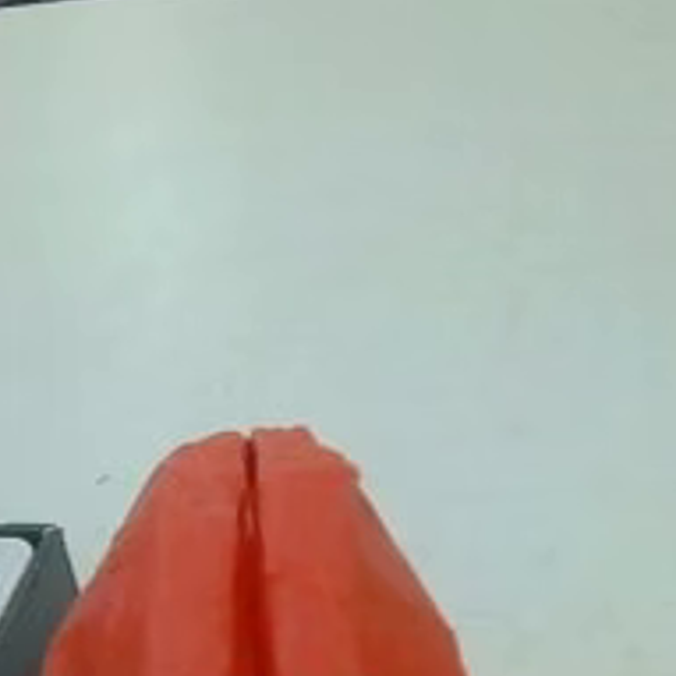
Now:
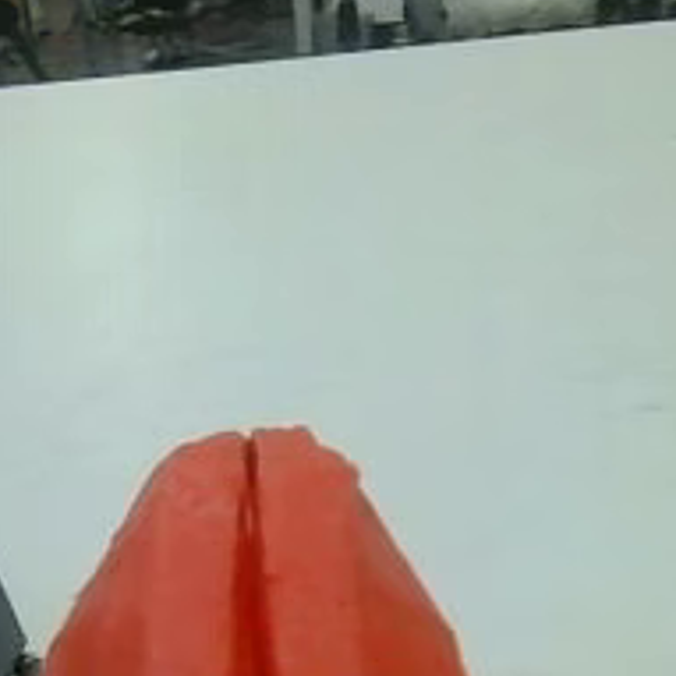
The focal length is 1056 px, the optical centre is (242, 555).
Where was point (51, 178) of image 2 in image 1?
[72, 92]
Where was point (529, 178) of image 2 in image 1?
[564, 79]
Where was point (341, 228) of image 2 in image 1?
[369, 131]
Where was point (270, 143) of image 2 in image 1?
[297, 52]
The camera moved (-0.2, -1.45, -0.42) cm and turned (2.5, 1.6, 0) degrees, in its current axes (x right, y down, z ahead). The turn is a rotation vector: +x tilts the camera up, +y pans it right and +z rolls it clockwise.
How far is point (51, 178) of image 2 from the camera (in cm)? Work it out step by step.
Same point in image 1: (72, 92)
Lens distortion: small
Without the rotation = (72, 92) rotated by (-2.5, -1.6, 0) degrees = (45, 144)
Shift in y = 144 - 178 = -34 px
Pixels from centre = 144 - 555 = -411 px
Depth = (focal length * move down - pixels from centre * move ahead) / shift = (1056 * (-1.45) - (-411) * (-0.42)) / (-34) = (-1531.2 - 172.62) / (-34) = -1703.82 / (-34) = 50.1 cm
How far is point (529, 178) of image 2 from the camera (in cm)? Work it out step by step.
Same point in image 1: (564, 79)
Lens distortion: small
Without the rotation = (564, 79) rotated by (-2.5, -1.6, 0) degrees = (526, 137)
Shift in y = 137 - 178 = -41 px
Pixels from centre = 137 - 555 = -418 px
Depth = (focal length * move down - pixels from centre * move ahead) / shift = (1056 * (-1.45) - (-418) * (-0.42)) / (-41) = (-1531.2 - 175.56) / (-41) = -1706.76 / (-41) = 41.6 cm
